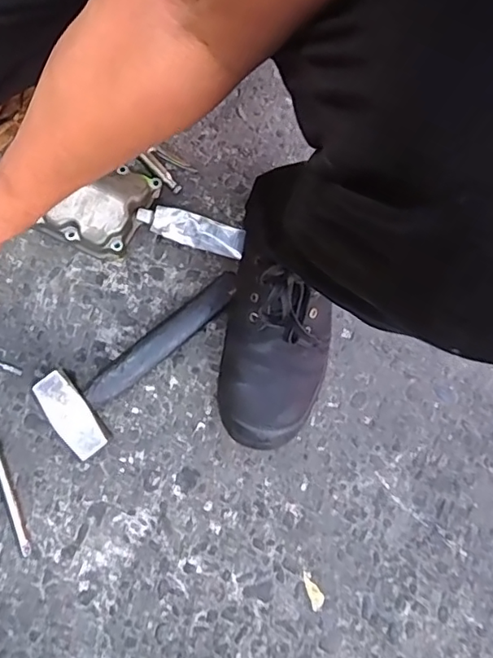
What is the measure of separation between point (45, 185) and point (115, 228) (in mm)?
219

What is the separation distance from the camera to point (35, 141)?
323 millimetres

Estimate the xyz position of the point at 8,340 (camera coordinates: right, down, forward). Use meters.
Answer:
(-0.264, 0.010, 0.583)

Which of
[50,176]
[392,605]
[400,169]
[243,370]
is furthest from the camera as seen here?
[392,605]

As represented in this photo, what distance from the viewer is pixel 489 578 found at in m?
0.628

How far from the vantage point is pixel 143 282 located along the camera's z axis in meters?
0.610

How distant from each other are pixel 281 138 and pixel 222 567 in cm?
47.7

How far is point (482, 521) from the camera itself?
24.75 inches

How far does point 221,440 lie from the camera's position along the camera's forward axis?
60.6cm

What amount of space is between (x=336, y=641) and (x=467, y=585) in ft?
0.471

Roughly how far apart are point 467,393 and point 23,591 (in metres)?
0.501

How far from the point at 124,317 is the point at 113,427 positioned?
117mm

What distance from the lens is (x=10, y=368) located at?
58.0 cm

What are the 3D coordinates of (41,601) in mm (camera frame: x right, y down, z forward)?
(-202, 257, 563)

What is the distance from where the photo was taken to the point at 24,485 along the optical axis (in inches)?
22.40

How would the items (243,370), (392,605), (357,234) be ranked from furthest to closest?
(392,605) → (243,370) → (357,234)

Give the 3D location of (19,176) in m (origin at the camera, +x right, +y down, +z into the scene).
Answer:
(-0.159, -0.107, 0.349)

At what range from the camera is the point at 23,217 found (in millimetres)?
375

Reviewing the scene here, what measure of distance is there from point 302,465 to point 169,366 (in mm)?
173

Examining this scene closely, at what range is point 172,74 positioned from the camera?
0.265 meters

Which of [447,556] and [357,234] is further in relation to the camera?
[447,556]
